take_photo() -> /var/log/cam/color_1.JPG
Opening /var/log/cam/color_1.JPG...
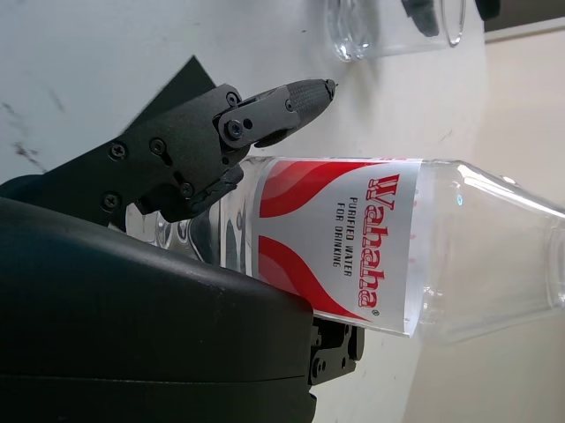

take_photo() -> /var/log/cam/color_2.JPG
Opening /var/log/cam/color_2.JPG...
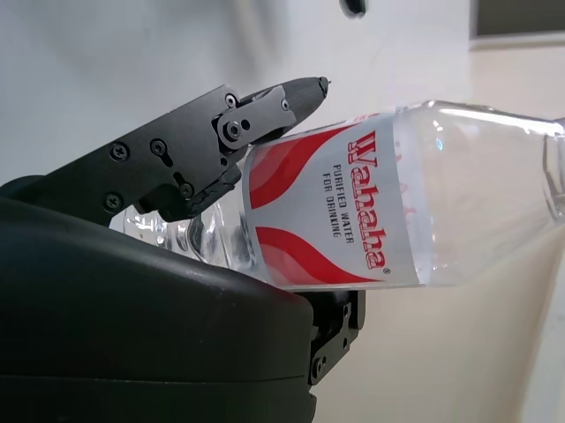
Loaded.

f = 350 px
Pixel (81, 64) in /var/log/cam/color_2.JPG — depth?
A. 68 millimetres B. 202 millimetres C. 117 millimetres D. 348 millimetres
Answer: B. 202 millimetres
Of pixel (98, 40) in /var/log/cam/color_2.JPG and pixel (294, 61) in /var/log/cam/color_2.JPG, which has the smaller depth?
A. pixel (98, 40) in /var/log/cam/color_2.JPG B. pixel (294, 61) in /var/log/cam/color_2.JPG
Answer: A. pixel (98, 40) in /var/log/cam/color_2.JPG
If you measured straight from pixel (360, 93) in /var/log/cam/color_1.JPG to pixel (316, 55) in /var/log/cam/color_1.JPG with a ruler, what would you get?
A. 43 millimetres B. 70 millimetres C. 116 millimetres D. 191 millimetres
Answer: B. 70 millimetres
